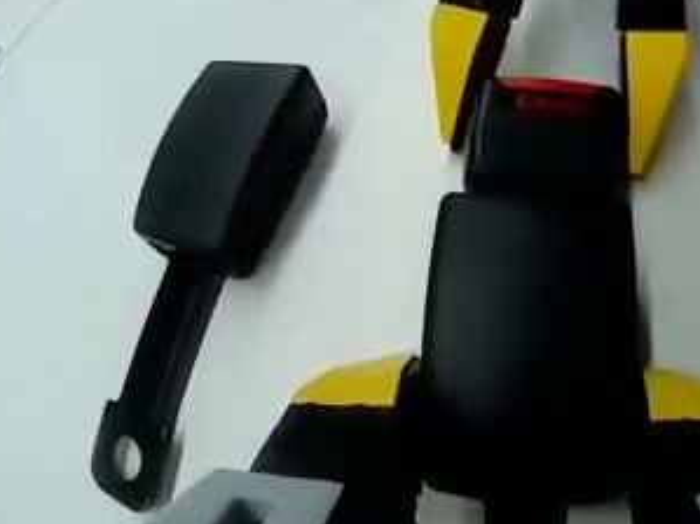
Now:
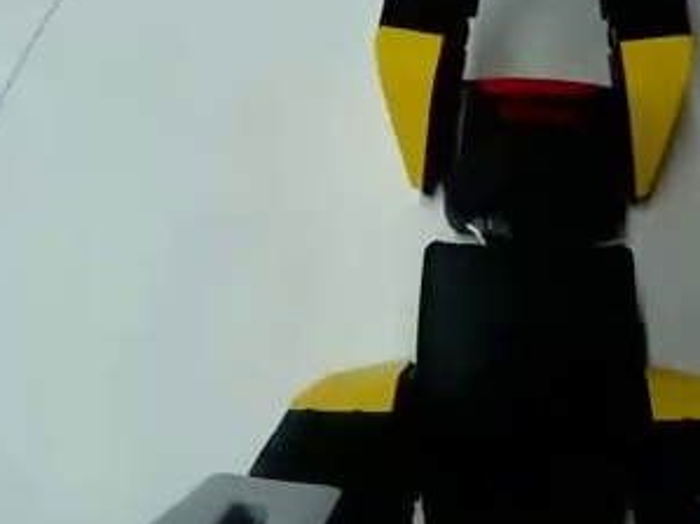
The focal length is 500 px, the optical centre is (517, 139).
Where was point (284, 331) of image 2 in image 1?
[149, 127]
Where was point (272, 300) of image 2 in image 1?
[151, 111]
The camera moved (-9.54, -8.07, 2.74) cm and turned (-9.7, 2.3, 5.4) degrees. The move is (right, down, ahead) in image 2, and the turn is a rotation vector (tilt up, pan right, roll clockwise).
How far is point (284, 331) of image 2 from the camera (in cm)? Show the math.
Match in image 1: (149, 127)
Lens distortion: too large to triangulate
Estimated depth ≈ 14.1 cm
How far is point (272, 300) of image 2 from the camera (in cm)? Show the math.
Match in image 1: (151, 111)
Lens distortion: too large to triangulate
Estimated depth ≈ 14.6 cm
